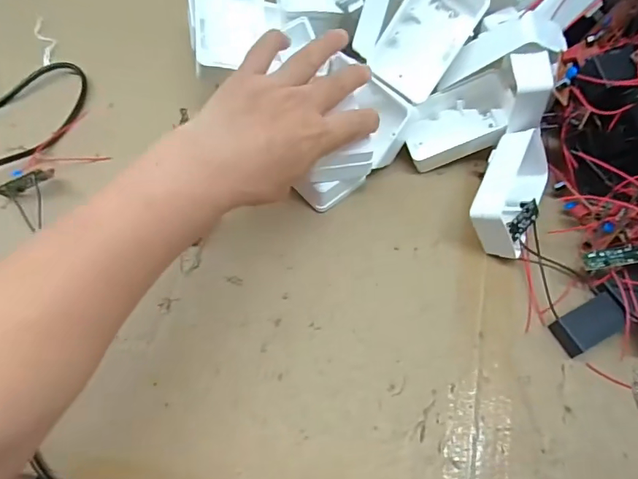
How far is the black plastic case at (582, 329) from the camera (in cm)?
33.5
